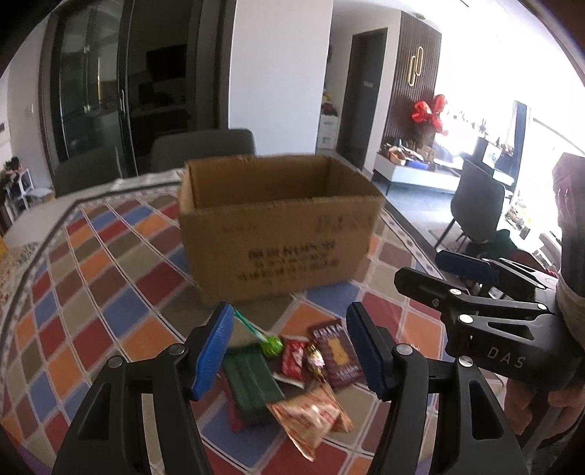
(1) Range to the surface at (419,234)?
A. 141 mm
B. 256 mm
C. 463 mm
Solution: C
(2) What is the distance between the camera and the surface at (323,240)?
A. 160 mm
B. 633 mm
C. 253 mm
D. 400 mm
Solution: C
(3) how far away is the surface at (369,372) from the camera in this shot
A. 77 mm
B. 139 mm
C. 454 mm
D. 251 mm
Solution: A
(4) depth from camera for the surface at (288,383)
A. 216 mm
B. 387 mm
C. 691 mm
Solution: A
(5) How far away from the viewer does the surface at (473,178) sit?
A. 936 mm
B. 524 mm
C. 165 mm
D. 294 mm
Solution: A
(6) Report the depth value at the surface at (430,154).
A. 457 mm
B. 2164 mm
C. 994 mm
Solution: B
